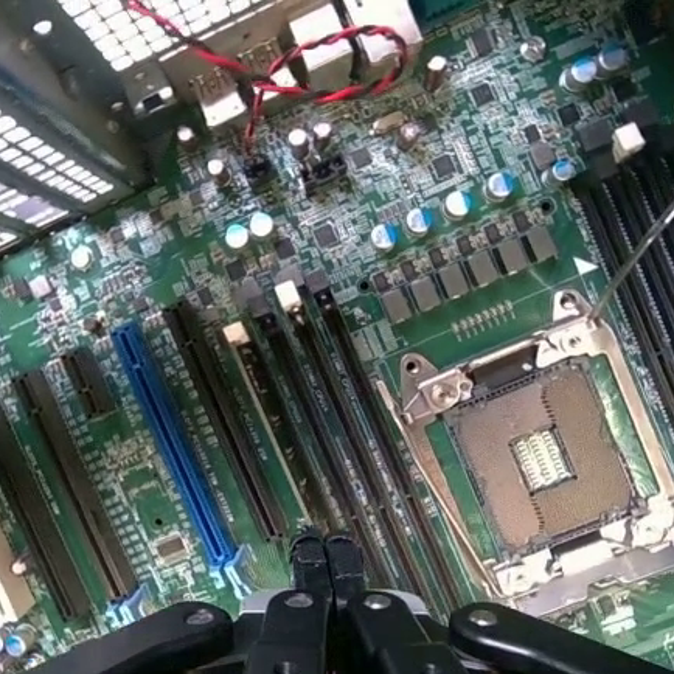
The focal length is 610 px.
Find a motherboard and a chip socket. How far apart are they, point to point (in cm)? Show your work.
Motherboard: pixel (333, 333), depth ≈ 21.0 cm
Chip socket: pixel (533, 441), depth ≈ 21.1 cm
Difference across the image ≈ 7.9 cm
Depth difference = 21.1 − 21.0 = 0.1 cm
Straight-line distance = √(difference across the image² + depth difference²) = √(7.9² + 0.1²) = 7.9 cm
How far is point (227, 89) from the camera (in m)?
0.197
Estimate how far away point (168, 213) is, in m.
0.218
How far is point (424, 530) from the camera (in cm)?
21.3
